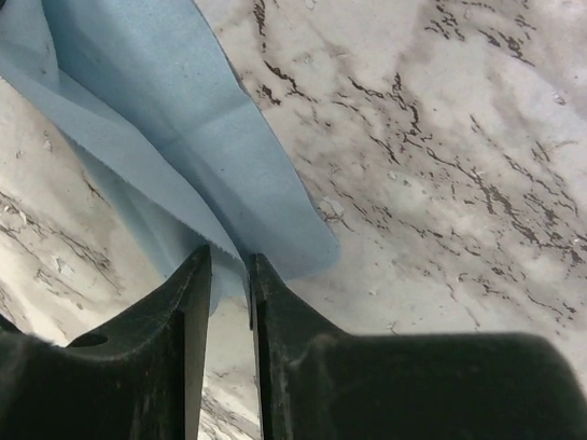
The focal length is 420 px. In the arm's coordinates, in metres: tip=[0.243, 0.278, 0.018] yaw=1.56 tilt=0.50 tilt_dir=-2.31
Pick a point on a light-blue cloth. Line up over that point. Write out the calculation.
Light-blue cloth: pixel (107, 44)
Spot straight below the gripper: (232, 260)
Gap right in the image ≈ -0.039 m
Gap up in the image ≈ 0.071 m
Image right, in the arm's axes = (cos(yaw), sin(yaw)) = (cos(1.56), sin(1.56)) = (0.011, 1.000)
Image up, in the arm's axes = (-sin(yaw), cos(yaw)) = (-1.000, 0.011)
Move = gap right × image right + gap up × image up = -0.039 × (0.011, 1.000) + 0.071 × (-1.000, 0.011) = (-0.071, -0.038) m
Target = tip + move = (0.243, 0.278) + (-0.071, -0.038) = (0.172, 0.240) m
Length of the move = √((-0.071)² + (-0.038)²) = 0.081 m
Lined up before moving (within 0.02 m)? 0.081 ≥ 0.02, so no
